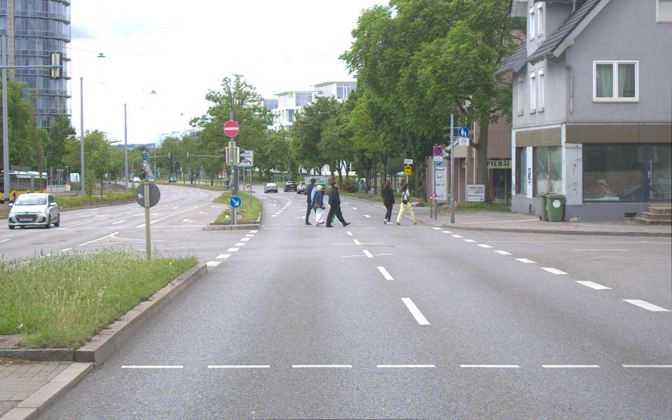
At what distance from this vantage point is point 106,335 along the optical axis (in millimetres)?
10823

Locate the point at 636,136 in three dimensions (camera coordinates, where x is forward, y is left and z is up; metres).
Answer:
(43.57, -10.99, 2.50)

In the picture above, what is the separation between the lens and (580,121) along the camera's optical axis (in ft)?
143

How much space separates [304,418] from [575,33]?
37251 mm

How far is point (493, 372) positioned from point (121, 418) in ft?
11.3

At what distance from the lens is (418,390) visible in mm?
9056

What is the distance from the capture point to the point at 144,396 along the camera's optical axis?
341 inches

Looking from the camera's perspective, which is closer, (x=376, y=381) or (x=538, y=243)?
(x=376, y=381)

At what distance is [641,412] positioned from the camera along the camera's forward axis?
8257 millimetres

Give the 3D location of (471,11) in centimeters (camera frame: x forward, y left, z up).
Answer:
(6037, -694, 974)

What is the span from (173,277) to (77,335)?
20.6 ft

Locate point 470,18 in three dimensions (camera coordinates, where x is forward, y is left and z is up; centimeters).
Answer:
(6042, -687, 937)

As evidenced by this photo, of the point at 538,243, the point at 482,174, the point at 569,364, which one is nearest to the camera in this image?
the point at 569,364

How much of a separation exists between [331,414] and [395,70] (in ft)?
177

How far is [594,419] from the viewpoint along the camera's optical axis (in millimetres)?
8043

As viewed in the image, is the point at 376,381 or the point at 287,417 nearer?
the point at 287,417

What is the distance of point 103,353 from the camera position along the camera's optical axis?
9.88 m

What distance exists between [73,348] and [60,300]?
2885 millimetres

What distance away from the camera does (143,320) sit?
1213 centimetres

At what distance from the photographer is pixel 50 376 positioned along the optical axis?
9356mm

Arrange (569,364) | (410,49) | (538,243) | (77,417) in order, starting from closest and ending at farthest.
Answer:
(77,417) < (569,364) < (538,243) < (410,49)

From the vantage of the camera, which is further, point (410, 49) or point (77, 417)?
point (410, 49)

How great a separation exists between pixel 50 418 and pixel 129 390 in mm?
1213
